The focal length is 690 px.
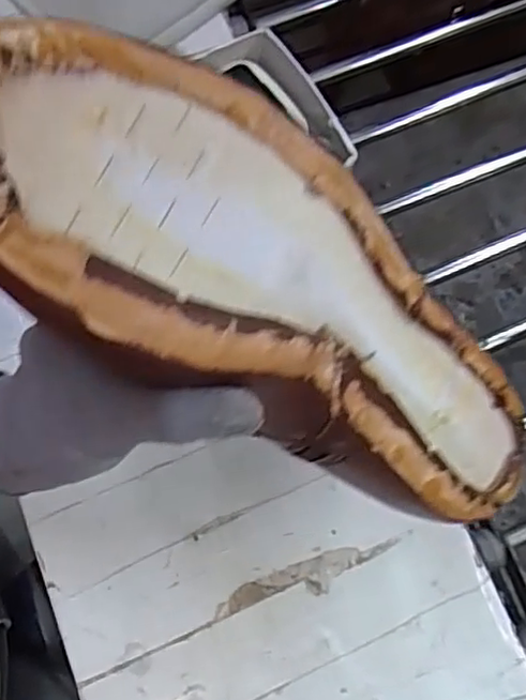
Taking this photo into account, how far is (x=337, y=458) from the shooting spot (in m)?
0.262

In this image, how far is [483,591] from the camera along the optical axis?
0.393 meters

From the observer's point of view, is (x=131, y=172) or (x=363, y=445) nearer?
(x=131, y=172)

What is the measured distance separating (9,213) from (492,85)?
18.66 inches

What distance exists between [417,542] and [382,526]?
0.021 metres

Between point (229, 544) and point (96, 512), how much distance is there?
77 mm

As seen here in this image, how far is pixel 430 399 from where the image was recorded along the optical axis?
262 millimetres

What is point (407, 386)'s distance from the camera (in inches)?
9.97

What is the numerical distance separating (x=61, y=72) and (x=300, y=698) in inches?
12.93

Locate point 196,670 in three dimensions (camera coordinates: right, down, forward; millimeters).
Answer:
(-37, 173, 361)

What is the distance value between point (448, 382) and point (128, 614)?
0.219 metres

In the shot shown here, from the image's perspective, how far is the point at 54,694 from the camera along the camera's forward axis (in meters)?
0.467

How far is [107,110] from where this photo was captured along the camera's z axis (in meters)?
0.182

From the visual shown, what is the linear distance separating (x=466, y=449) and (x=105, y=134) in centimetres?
18.1

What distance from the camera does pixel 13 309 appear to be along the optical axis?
0.416 m

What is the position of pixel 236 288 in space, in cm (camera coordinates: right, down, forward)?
(-0.9, -1.8, 20.1)

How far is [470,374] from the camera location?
27.6cm

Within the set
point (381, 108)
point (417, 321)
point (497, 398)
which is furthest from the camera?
point (381, 108)

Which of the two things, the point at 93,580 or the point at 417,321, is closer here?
the point at 417,321

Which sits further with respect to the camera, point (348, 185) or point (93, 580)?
point (93, 580)

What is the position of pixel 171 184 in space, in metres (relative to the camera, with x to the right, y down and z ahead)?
(-0.026, -0.046, 0.192)

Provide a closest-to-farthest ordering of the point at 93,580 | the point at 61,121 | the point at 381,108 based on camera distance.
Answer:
the point at 61,121 < the point at 93,580 < the point at 381,108

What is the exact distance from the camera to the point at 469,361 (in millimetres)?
273
